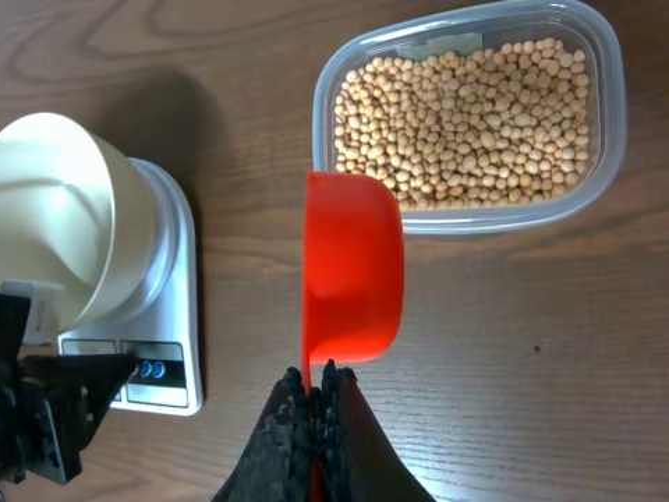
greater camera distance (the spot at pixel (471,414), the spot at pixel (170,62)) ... The spot at pixel (170,62).
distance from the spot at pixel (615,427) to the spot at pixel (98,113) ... 0.494 m.
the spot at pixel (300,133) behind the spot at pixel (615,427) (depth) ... 0.078 m.
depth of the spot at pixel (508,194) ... 0.255 m.
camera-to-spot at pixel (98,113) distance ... 0.433 m.
